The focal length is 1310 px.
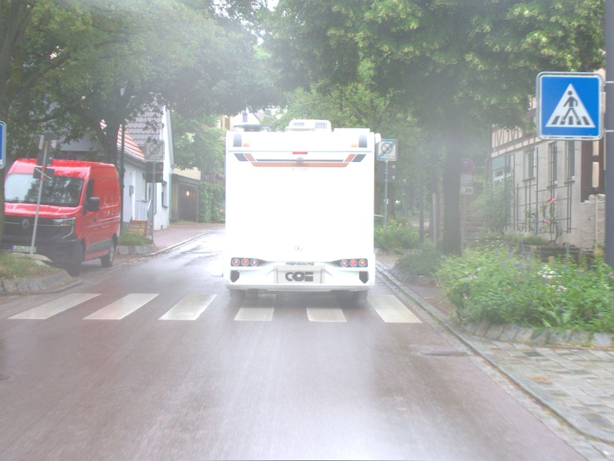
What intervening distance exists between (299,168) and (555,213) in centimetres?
1986

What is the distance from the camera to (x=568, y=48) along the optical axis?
24141 millimetres

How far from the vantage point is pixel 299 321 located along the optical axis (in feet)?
62.1

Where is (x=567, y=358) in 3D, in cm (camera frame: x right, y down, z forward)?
(270, 132, 1364)

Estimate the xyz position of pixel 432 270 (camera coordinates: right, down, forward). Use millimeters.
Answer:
(2424, 768, 25415)

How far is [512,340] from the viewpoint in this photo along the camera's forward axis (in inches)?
591

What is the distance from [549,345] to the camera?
14496 millimetres

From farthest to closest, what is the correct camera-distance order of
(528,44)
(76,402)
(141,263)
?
(141,263), (528,44), (76,402)

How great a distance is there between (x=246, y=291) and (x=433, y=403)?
8764 millimetres

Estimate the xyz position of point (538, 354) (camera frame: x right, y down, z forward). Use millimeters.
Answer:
(2585, 1378, 14689)

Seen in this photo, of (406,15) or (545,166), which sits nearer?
(406,15)

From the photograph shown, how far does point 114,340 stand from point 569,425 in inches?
262

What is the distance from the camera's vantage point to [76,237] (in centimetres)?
2705

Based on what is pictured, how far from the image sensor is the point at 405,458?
823 cm

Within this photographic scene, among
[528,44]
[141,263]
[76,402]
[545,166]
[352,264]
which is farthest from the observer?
[545,166]

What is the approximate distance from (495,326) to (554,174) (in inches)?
892

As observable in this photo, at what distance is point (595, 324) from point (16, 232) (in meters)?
13.9

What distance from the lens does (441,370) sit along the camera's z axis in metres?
12.5

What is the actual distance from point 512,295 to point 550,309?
0.79m

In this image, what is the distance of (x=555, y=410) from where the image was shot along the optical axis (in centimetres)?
1022

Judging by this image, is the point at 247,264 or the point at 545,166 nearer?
the point at 247,264

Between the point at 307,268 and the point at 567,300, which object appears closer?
the point at 567,300

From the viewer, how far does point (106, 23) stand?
23232 mm
